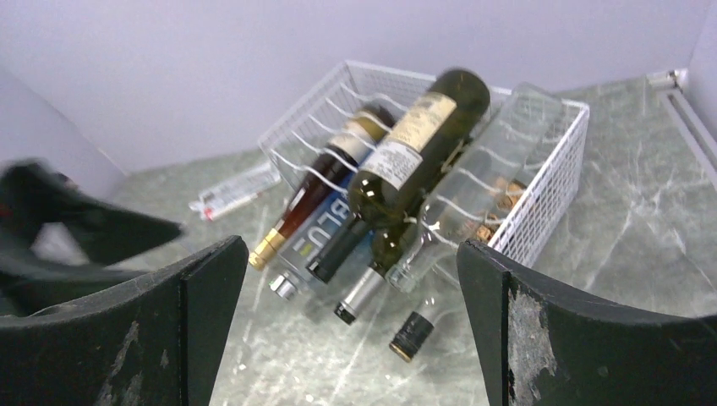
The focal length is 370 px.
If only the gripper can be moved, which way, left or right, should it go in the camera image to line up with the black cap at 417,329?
right

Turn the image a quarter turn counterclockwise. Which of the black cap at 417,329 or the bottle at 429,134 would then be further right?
the black cap

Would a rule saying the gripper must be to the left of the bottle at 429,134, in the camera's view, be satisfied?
yes

